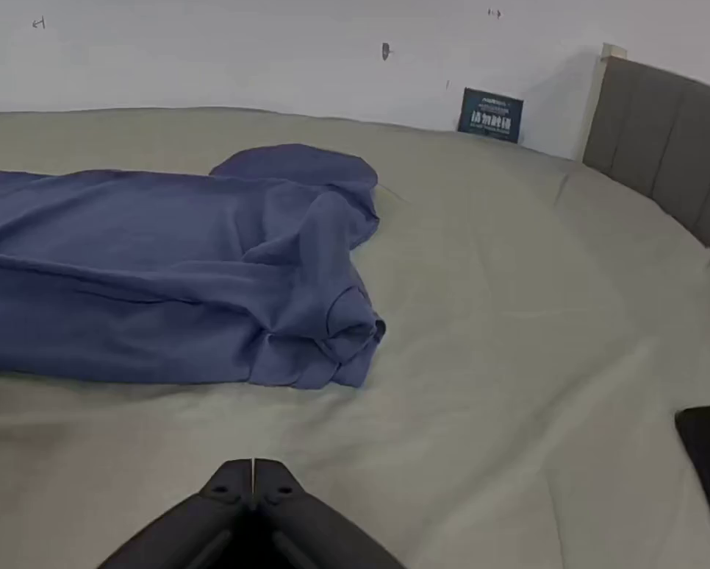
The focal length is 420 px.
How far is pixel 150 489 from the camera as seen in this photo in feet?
0.626

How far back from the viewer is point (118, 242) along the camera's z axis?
35.8 cm

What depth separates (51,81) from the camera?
2.919ft

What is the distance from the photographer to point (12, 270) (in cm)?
27.7

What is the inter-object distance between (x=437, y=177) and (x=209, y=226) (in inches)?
15.75

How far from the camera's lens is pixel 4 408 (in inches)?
7.66

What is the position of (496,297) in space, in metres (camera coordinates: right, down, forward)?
(0.139, 0.013, 0.398)

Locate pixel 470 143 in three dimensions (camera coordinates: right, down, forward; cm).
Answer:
(27.4, -31.4, 91.1)

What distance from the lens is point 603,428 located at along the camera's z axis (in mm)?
285

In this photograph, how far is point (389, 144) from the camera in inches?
31.23

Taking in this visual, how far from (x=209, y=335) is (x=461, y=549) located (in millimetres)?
215

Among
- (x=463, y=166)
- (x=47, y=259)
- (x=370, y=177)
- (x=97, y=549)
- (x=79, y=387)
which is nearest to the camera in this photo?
(x=97, y=549)

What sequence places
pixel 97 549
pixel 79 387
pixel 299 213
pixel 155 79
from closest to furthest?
pixel 97 549, pixel 79 387, pixel 299 213, pixel 155 79

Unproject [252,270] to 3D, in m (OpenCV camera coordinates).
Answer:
(-0.077, -0.011, 0.310)

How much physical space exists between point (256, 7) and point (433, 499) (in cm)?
106.8

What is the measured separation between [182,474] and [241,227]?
0.865ft

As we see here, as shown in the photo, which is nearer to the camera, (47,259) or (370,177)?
(47,259)

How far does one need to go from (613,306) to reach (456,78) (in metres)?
0.804

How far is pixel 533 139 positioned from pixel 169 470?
3.940ft

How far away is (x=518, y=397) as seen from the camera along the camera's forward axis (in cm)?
29.9

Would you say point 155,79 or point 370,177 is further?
point 155,79

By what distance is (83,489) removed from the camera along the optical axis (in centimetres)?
17.6

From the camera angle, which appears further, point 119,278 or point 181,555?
point 119,278
